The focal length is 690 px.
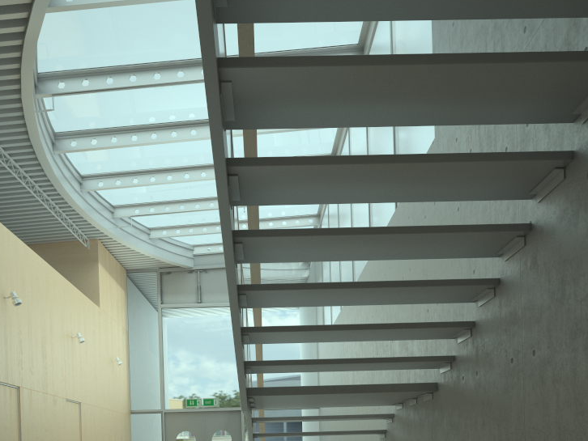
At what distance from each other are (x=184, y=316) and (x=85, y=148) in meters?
6.98

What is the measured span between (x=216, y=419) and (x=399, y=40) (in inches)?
449

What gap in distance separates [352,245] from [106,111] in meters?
7.65

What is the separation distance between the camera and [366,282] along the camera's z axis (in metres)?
4.07

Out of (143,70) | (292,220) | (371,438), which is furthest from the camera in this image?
(292,220)

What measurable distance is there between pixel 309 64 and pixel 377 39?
20.8 ft

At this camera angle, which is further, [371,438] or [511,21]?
[371,438]

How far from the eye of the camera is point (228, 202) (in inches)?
130

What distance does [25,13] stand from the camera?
7527 millimetres

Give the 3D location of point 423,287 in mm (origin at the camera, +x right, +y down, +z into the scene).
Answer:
(755, 377, 4102)

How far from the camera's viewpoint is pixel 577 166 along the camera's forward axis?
10.6 feet

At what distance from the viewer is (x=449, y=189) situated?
3.56m

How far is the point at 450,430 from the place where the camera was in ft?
16.1

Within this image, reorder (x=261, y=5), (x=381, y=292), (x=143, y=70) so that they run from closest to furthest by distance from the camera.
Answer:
(x=261, y=5), (x=381, y=292), (x=143, y=70)

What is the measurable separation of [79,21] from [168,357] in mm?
9912

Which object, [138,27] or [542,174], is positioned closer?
[542,174]

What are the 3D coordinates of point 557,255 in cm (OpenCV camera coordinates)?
(122, 16, 334)

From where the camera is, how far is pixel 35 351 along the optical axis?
32.6ft

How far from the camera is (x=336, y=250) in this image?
3.89 metres

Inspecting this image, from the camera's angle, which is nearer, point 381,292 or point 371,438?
point 381,292

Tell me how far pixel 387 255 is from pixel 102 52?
6.34 metres

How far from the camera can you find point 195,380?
1684 centimetres

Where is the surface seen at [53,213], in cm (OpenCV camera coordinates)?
(-412, -12, 1244)
